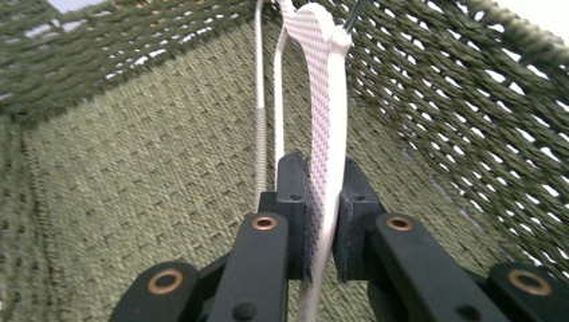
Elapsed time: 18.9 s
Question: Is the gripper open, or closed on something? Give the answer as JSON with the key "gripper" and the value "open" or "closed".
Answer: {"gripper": "closed"}

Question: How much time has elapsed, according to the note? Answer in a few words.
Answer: 18.9 seconds

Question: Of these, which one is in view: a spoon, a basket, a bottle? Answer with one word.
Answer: Basket

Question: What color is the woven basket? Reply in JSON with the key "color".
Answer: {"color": "green"}

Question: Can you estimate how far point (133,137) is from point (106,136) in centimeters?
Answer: About 2.5 centimetres

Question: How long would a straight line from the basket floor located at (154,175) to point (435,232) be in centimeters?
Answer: About 20.5 centimetres

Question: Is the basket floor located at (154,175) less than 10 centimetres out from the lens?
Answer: No

